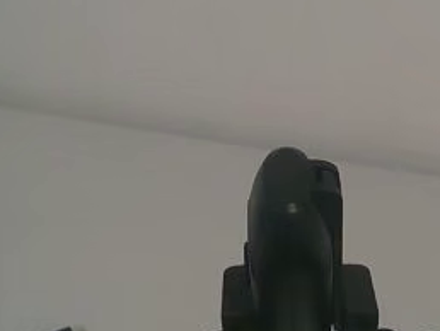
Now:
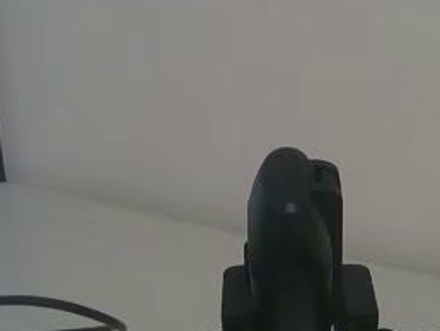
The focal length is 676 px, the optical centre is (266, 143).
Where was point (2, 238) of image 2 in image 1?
out of view
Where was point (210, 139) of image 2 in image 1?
[50, 31]
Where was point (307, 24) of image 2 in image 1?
out of view
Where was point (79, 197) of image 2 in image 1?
out of view
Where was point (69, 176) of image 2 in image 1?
out of view
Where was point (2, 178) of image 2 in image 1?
out of view
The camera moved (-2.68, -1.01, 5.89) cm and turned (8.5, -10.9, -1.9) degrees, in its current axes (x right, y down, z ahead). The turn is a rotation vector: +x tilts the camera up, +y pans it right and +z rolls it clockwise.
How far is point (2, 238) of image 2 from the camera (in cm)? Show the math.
In image 1: out of view, so can't triangulate
Estimated depth ≈ 61.7 cm
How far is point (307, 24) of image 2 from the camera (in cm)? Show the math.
In image 1: out of view, so can't triangulate
Estimated depth ≈ 54.7 cm
